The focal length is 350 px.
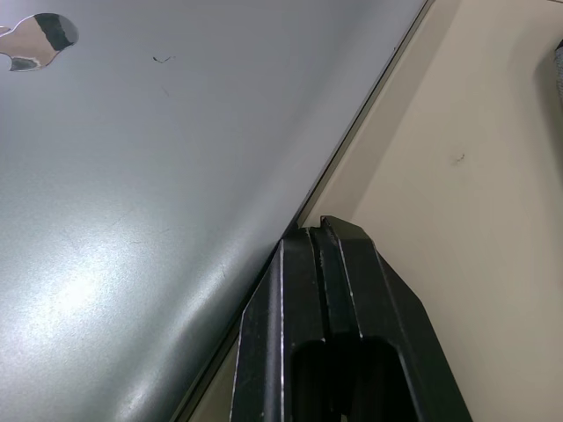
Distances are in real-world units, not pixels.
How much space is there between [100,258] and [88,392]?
0.03 metres

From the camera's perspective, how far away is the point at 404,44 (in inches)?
4.91

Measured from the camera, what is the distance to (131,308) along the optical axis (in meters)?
0.08

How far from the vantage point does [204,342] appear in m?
0.07

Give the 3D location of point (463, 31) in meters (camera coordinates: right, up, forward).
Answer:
(0.069, 0.068, 0.129)

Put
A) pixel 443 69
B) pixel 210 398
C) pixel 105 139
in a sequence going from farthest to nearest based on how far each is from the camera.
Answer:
pixel 443 69
pixel 105 139
pixel 210 398

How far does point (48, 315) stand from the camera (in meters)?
0.08

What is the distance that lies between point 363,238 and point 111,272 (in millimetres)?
59

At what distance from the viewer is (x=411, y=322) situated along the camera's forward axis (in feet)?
0.20

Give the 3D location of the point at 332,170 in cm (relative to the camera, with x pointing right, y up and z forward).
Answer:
(1.5, 1.2, 10.0)

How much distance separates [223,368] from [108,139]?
68 millimetres

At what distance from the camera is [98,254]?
8.3cm

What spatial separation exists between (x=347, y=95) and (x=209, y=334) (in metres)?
0.08

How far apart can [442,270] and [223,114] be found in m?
0.08

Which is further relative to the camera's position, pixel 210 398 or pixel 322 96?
pixel 322 96

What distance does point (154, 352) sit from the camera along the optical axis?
0.240 ft

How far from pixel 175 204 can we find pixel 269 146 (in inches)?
1.15

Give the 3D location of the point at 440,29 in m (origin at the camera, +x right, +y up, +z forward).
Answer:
(0.060, 0.068, 0.127)

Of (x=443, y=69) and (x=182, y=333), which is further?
(x=443, y=69)

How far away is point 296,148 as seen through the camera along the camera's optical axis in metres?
0.09

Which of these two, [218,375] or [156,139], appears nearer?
[218,375]

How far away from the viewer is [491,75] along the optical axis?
127mm

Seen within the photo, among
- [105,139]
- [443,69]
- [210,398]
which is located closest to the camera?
[210,398]
